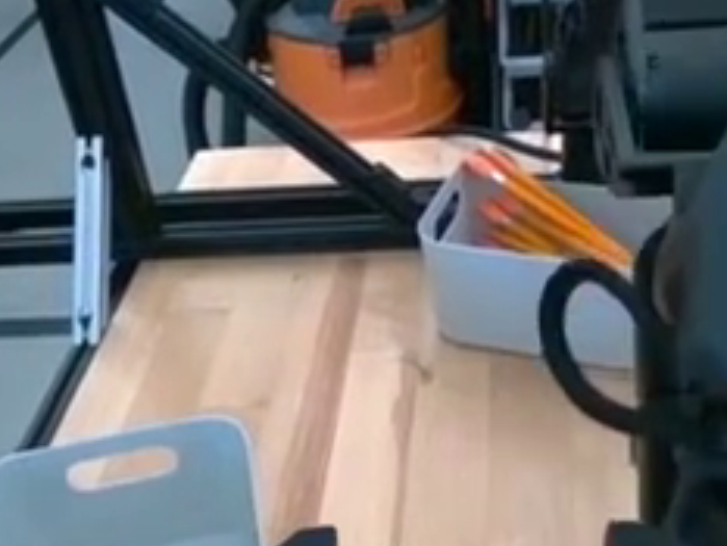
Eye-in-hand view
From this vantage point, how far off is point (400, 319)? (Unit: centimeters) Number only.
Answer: 70.0
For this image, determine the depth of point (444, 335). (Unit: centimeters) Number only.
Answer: 66.7
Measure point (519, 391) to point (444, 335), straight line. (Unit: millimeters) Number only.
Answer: 71
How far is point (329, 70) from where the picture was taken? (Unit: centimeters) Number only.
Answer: 222.5
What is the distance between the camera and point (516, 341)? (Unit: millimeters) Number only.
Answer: 643
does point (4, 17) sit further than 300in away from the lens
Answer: No
